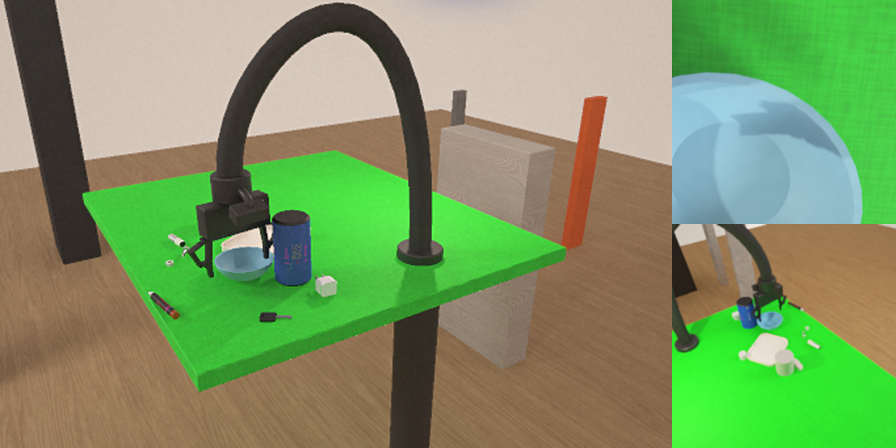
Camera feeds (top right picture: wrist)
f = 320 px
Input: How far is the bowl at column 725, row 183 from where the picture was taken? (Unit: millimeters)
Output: 145mm
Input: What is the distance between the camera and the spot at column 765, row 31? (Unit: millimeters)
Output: 132mm
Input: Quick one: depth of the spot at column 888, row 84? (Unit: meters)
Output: 0.139m
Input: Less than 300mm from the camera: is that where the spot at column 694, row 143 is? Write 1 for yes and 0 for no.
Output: 1
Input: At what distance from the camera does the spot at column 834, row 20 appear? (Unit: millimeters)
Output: 132mm
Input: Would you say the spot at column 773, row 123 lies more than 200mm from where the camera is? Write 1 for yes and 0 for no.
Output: 0
